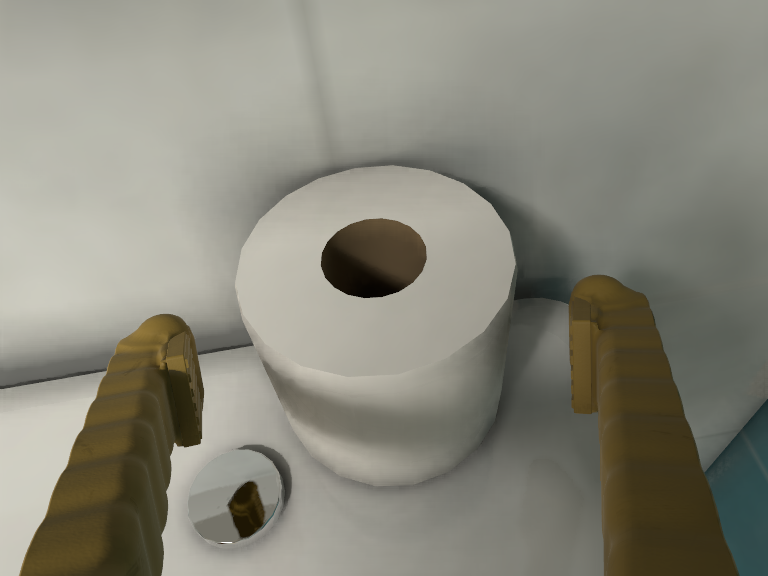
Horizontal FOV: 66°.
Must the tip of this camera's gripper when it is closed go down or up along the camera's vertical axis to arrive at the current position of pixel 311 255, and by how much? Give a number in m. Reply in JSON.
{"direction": "up", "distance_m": 0.034}

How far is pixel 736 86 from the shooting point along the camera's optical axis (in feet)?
0.840

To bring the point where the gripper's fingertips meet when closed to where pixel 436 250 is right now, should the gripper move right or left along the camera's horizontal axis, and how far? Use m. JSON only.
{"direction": "right", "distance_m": 0.020}

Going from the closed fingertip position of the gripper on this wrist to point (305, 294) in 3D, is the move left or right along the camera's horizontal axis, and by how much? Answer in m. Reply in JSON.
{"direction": "left", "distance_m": 0.028}

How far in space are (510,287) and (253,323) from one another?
9.0 centimetres

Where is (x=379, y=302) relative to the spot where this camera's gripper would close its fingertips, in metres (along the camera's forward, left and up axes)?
(-0.024, 0.001, 0.017)

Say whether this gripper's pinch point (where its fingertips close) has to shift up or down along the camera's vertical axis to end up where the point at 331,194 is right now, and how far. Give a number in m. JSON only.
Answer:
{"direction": "up", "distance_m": 0.060}

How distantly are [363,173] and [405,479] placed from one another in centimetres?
13.2

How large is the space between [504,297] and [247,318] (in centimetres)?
9.0

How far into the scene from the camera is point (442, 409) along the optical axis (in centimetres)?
21.6

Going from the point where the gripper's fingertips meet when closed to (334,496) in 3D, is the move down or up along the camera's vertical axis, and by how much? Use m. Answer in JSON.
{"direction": "down", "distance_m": 0.070}

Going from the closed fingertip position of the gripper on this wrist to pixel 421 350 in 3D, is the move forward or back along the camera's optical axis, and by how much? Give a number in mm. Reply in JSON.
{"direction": "back", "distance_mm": 38}

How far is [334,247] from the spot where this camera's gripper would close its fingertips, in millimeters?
42

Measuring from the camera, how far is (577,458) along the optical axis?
0.867 ft

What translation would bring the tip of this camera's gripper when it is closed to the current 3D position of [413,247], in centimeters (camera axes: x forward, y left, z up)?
(0.5, -1.2, 3.8)

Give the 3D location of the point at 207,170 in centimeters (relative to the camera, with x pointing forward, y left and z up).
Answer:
(24.9, 7.4, 4.9)

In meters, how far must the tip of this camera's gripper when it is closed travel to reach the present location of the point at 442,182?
0.071

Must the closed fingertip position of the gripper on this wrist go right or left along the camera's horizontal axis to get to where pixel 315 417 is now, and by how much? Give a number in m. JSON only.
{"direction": "left", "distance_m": 0.025}

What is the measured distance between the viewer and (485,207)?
9.19 inches

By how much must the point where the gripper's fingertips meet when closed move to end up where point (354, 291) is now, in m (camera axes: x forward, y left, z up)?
(0.031, 0.012, 0.020)
